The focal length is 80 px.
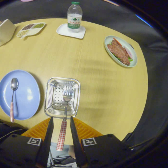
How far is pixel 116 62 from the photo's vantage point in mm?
345

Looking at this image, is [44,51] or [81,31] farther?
[81,31]

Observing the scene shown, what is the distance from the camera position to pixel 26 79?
236 mm

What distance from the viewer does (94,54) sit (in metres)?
0.33

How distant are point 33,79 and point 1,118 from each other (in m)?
0.29

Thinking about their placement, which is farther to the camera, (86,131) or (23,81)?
(23,81)

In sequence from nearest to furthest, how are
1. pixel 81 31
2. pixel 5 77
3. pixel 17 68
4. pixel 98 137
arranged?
pixel 98 137 < pixel 5 77 < pixel 17 68 < pixel 81 31

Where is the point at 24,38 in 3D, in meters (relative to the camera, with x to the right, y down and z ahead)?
(-0.284, -0.289, 0.258)

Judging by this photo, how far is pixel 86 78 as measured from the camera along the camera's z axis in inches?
11.76

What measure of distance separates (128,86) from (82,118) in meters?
0.27

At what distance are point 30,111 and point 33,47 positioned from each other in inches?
12.45

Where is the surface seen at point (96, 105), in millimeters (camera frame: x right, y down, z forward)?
(54, 95, 293)

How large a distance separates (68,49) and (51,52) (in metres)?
0.07

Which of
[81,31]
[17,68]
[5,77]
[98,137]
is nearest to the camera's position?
[98,137]

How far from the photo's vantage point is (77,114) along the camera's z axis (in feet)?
0.89

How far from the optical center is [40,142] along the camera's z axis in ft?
0.16

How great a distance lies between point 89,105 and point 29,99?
22.8cm

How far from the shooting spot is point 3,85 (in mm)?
198

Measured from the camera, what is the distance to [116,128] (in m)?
0.30

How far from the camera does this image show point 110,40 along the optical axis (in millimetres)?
335

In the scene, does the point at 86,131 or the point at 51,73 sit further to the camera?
the point at 51,73

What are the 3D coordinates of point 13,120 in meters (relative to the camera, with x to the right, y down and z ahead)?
(-0.247, 0.154, 0.169)

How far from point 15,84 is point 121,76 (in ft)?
1.49
